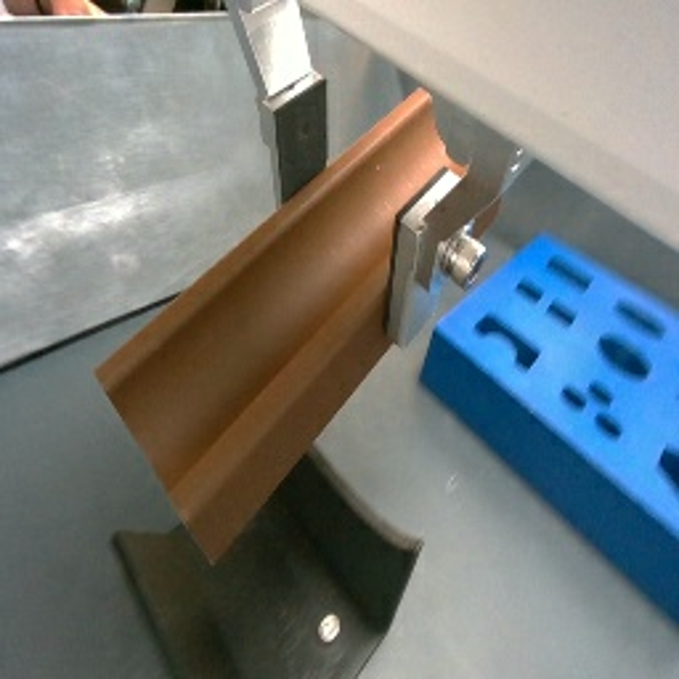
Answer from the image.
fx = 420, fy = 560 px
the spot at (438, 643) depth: 245 millimetres
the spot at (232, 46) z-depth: 464 millimetres
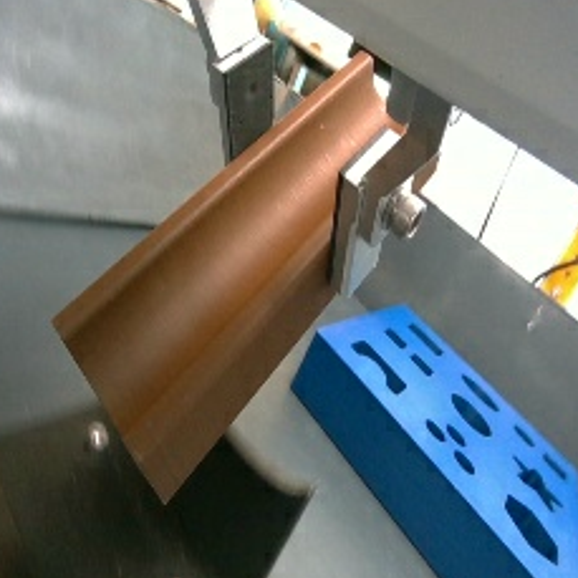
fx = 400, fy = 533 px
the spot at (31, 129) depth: 326 millimetres
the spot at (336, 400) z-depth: 326 millimetres
